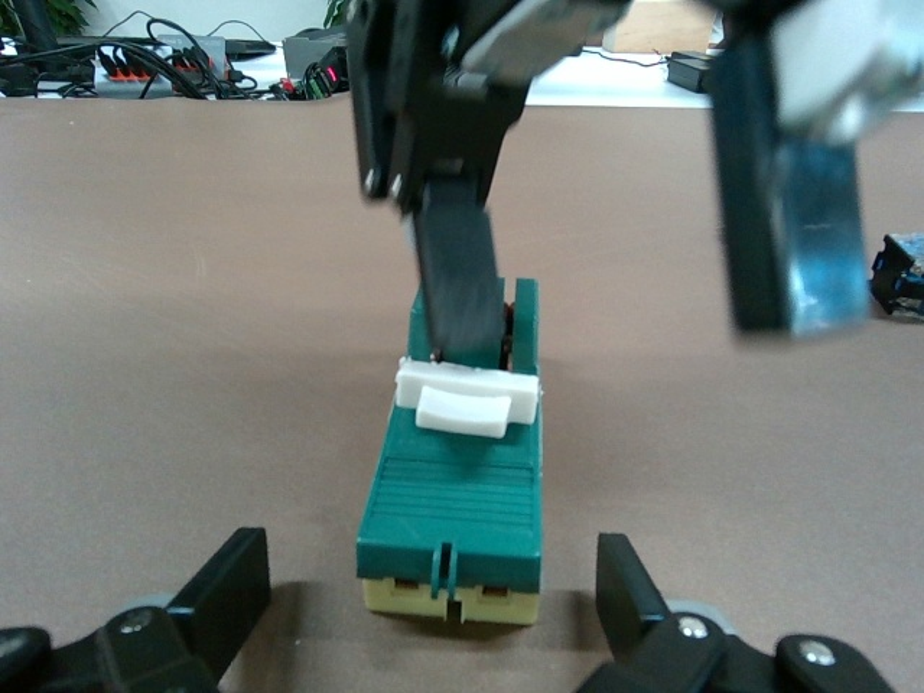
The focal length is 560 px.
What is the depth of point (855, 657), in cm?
9.4
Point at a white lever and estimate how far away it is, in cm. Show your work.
Location: (465, 397)
Edges: (397, 390), (535, 409)
Span in the image = √((535 − 397)² + (409 − 390)²) = 139 px
True span ≈ 3.9 cm
Distance = focal length × true span ÷ span in the image = 560 × 3.9 ÷ 139 = 15.7 cm
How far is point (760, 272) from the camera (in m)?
0.103
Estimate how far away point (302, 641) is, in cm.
13.6
